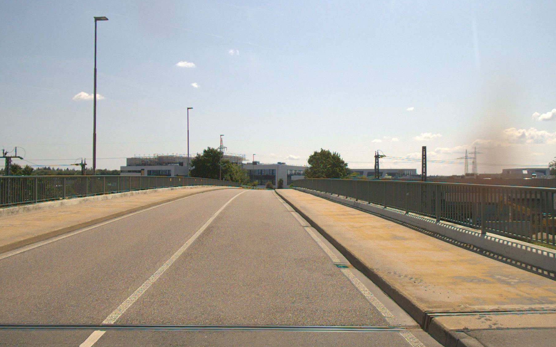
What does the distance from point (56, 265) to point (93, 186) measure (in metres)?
15.6

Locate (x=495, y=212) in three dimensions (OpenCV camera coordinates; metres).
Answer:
(4.04, 0.70, 9.24)

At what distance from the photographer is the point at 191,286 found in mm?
6764

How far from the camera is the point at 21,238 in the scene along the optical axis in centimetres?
1006

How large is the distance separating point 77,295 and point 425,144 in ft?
170

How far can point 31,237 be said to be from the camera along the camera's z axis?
10487 millimetres

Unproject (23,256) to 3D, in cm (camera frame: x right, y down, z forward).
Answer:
(-459, 143, 903)

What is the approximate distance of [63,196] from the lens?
19311 mm

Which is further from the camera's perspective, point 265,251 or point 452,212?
point 452,212

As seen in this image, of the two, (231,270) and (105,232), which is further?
(105,232)

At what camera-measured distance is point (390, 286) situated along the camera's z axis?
658 centimetres

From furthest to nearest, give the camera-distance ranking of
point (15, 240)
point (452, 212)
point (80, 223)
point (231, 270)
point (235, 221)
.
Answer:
point (235, 221), point (80, 223), point (452, 212), point (15, 240), point (231, 270)

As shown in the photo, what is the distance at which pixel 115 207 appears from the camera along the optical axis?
18.8 meters

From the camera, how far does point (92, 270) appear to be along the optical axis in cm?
772

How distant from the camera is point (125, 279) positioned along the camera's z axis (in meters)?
7.05

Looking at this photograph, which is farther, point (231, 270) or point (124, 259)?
point (124, 259)

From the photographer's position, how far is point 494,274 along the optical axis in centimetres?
699

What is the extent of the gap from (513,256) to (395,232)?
372cm

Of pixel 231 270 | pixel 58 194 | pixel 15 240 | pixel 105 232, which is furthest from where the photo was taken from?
pixel 58 194

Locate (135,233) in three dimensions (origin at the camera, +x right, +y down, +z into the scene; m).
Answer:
(-3.49, 1.41, 12.24)

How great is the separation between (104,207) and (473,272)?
14813 mm

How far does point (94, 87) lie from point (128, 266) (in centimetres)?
1785

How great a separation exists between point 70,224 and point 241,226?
454 centimetres
